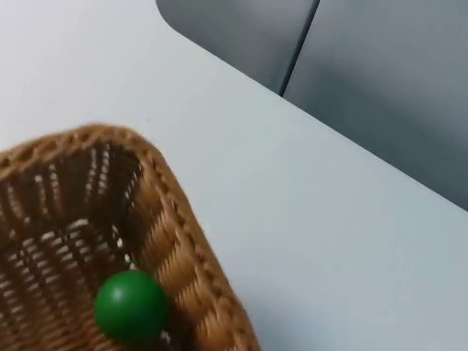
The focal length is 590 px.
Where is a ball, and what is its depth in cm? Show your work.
Pixel: (131, 308)
Endpoints: (95, 307), (167, 307)
Size in the image = 167 − 95 = 72 px
True size ≈ 4.6 cm
Depth = focal length × true size ÷ size in the image = 590 × 4.6 ÷ 72 = 37.7 cm
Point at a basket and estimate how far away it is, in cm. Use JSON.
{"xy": [81, 205], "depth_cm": 40.6}
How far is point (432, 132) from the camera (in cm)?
56.7
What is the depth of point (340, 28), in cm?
52.2
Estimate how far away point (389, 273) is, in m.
0.496
